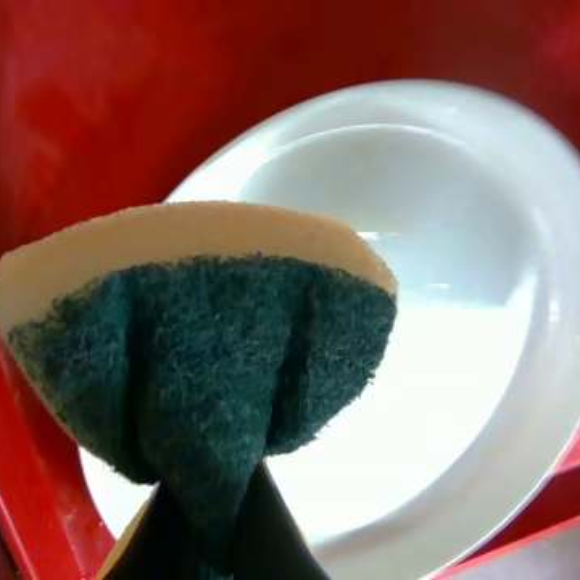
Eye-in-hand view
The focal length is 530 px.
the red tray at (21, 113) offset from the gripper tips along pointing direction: 7.1 centimetres
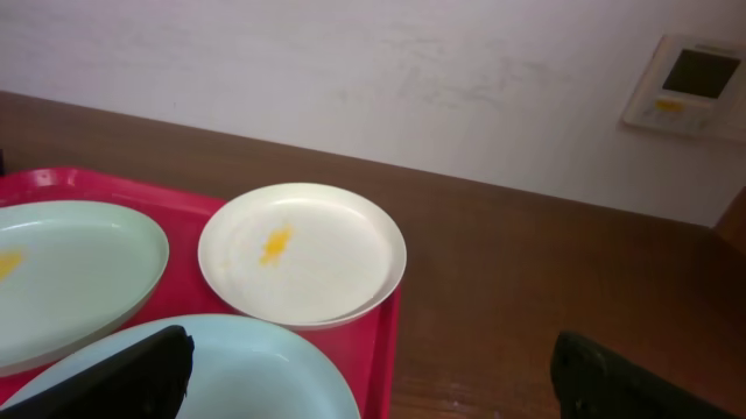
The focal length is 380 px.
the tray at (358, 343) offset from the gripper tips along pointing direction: 15.2 centimetres
